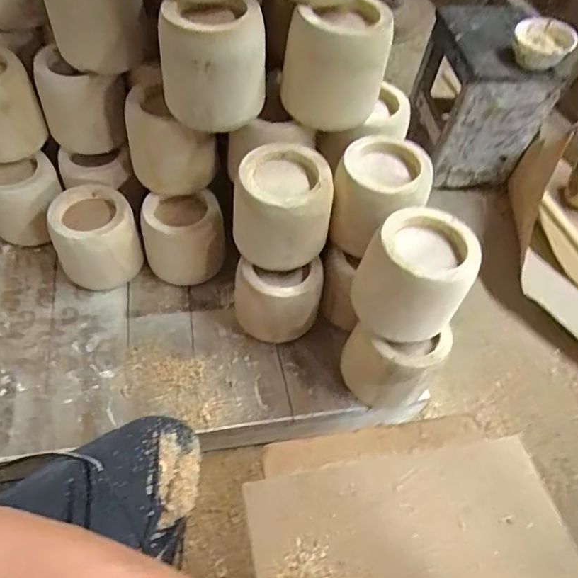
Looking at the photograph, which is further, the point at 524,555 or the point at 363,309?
the point at 363,309

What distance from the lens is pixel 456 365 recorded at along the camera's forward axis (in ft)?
2.978

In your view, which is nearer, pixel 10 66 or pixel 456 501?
pixel 456 501

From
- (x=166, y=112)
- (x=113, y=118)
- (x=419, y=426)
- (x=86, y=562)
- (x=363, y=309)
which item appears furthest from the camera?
(x=113, y=118)

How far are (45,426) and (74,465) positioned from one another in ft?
0.802

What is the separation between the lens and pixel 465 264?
22.37 inches

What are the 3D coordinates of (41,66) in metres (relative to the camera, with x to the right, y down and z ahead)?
(-0.411, -0.367, 0.785)

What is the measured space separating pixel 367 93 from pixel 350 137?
0.228 feet

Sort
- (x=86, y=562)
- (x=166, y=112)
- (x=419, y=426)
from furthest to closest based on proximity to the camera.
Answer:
1. (x=166, y=112)
2. (x=419, y=426)
3. (x=86, y=562)

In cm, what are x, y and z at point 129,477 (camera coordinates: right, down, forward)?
(-17.0, 20.1, 47.6)

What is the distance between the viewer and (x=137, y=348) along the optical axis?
751mm

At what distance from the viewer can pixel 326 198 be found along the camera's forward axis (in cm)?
61.3

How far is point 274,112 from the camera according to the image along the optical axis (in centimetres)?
69.5

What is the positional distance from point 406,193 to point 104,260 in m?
0.507

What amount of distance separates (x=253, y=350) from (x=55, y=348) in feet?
1.080

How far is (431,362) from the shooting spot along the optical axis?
63.9 centimetres

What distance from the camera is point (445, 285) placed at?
1.783ft

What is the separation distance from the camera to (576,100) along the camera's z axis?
4.873ft

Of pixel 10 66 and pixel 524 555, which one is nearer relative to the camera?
pixel 524 555

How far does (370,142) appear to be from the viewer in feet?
2.245

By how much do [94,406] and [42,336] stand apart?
0.167m

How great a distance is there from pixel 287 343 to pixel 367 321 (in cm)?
18.5

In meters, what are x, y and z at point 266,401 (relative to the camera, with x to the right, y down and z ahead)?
(-0.035, 0.175, 0.713)
